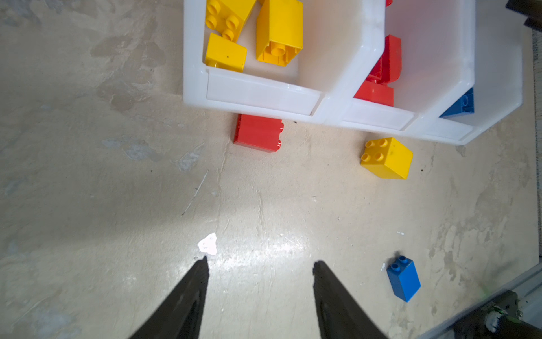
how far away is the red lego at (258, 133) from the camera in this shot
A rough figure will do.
17cm
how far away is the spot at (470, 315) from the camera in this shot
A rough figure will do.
31cm
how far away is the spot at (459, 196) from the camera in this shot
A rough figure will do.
30cm
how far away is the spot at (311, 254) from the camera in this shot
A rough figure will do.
20cm
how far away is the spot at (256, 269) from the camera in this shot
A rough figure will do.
18cm
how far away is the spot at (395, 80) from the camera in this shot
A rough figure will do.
20cm
